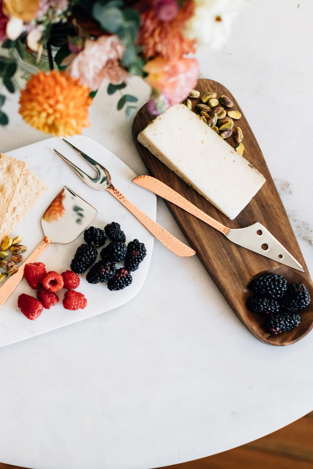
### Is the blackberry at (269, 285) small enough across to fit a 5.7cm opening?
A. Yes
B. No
A. Yes

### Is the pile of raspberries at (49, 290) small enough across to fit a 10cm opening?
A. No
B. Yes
B. Yes

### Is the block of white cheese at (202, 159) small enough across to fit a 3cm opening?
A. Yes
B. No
B. No

